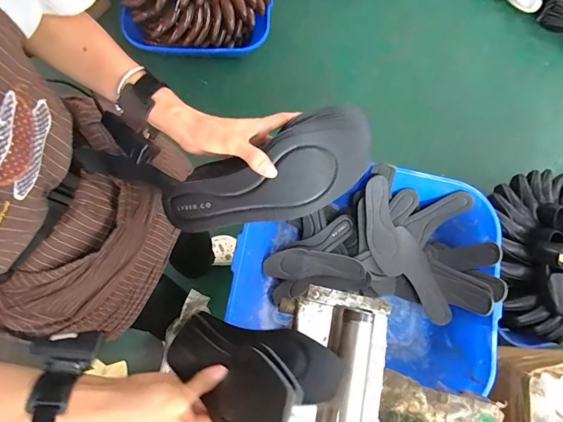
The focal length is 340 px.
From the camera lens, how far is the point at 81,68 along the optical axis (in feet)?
1.188

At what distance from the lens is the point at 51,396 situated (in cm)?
33.7

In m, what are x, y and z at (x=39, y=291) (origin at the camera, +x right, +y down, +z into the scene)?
(-0.288, 0.096, 0.407)

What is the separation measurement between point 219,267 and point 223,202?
3.085 ft

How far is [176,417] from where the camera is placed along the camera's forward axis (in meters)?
0.358

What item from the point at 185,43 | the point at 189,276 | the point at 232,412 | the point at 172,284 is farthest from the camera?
the point at 185,43

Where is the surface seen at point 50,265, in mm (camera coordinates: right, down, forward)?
(-265, 62, 393)

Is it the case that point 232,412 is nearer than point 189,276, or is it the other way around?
point 232,412

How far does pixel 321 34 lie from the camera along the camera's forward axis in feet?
5.480

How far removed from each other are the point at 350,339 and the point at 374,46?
1.641m

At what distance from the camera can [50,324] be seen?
45.8cm

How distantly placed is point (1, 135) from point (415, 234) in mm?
850

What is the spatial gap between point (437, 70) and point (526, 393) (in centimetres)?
138.3

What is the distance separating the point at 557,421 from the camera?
89.6 centimetres

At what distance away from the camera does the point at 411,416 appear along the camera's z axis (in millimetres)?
615

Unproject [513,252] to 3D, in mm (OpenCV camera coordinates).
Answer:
(752, 135, 1111)

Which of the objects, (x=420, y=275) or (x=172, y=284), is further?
(x=172, y=284)

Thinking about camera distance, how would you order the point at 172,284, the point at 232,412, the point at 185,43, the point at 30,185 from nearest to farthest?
1. the point at 30,185
2. the point at 232,412
3. the point at 172,284
4. the point at 185,43

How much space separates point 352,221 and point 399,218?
0.116 meters

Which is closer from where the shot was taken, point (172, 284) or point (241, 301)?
point (241, 301)

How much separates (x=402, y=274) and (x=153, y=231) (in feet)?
1.967

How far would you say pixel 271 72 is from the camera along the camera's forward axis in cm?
173.7

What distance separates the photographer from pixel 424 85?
167.8 centimetres
